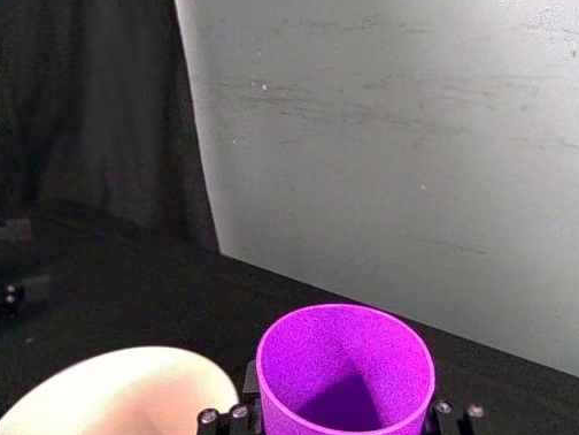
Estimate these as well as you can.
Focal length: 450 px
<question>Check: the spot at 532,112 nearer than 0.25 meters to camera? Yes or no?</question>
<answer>No</answer>
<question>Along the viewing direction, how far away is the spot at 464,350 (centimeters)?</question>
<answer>41.2 centimeters</answer>
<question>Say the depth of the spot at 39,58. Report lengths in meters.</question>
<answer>0.798 meters</answer>
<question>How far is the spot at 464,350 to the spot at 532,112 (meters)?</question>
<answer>0.361 meters</answer>
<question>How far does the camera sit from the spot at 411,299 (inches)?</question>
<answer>31.8 inches</answer>
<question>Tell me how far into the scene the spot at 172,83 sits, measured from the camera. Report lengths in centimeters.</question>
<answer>85.8 centimeters</answer>
